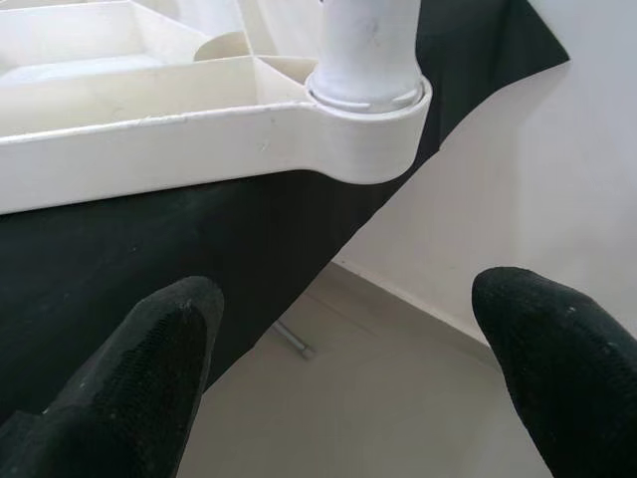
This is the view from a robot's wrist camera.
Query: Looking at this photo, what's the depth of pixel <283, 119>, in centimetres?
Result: roughly 19.0 cm
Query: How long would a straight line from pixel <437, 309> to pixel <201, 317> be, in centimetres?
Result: roughly 87.6 cm
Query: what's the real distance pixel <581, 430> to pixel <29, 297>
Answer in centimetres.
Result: roughly 19.2 cm
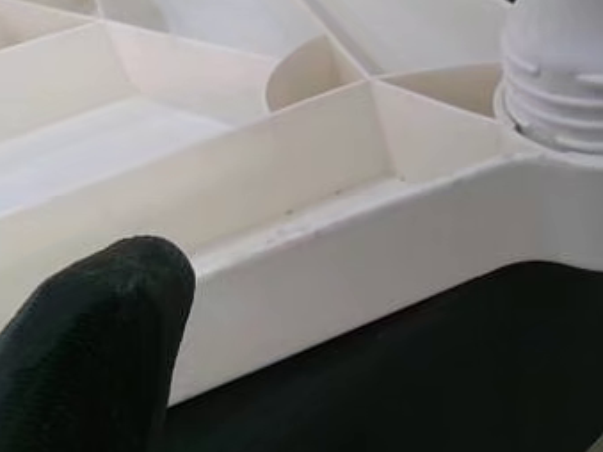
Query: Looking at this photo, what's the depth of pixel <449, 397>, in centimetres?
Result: roughly 21.0 cm
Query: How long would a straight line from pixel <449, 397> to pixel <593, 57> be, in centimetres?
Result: roughly 10.5 cm
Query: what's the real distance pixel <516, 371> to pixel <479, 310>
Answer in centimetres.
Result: roughly 3.0 cm
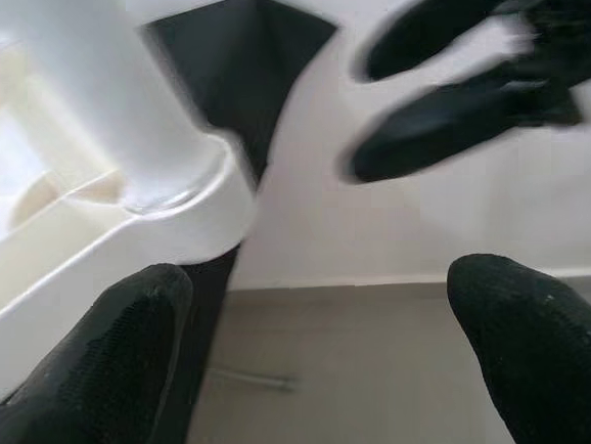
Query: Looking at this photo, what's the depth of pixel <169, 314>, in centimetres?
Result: roughly 8.5 cm
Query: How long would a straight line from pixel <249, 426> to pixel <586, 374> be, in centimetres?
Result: roughly 89.5 cm
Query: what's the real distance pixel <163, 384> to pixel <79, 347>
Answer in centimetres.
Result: roughly 2.3 cm
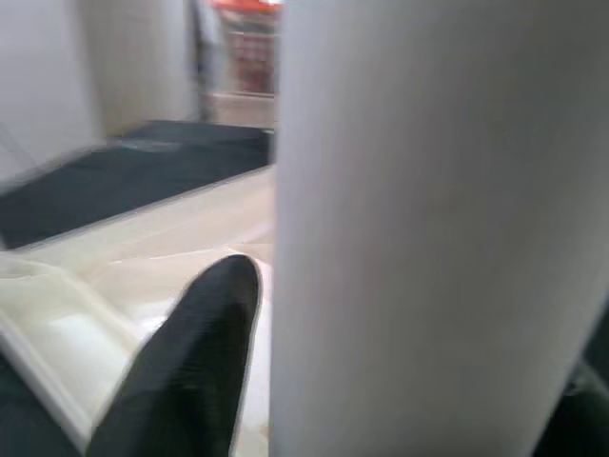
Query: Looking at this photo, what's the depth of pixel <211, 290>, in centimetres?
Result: roughly 7.7 cm
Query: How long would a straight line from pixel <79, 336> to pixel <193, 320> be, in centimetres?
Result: roughly 23.8 cm
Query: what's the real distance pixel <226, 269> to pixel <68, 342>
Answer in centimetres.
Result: roughly 22.5 cm
